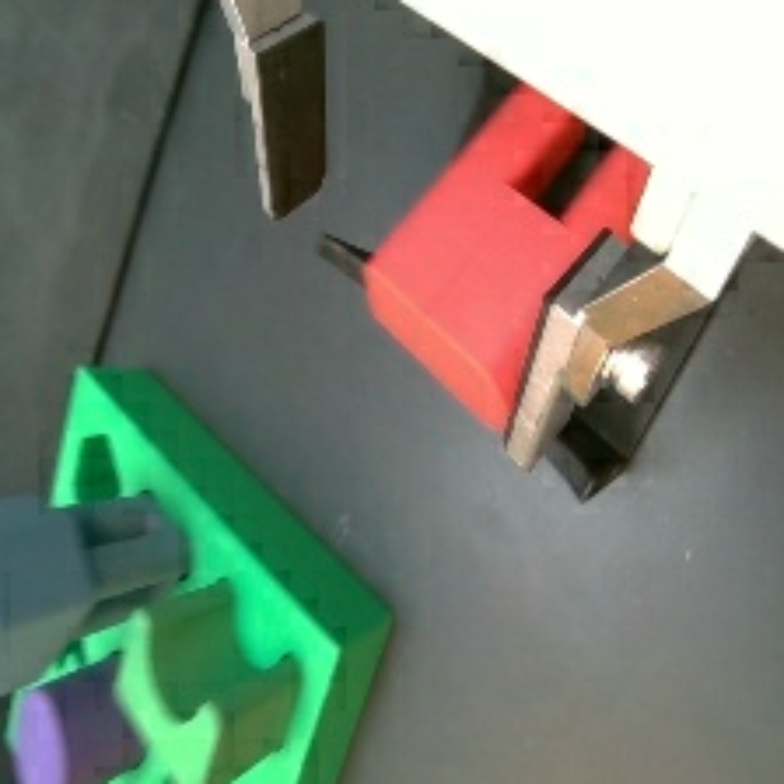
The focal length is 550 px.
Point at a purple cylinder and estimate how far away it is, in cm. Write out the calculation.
Pixel: (75, 736)
Edge pixels: (16, 762), (124, 722)
Size in the image = √((124 − 16)² + (762 − 722)²) = 115 px
Physical size ≈ 5.8 cm
Distance from the camera = focal length × physical size ÷ size in the image = 550 × 5.8 ÷ 115 = 27.7 cm
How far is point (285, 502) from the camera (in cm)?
32.2
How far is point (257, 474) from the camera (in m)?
0.334
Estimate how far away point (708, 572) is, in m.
0.207
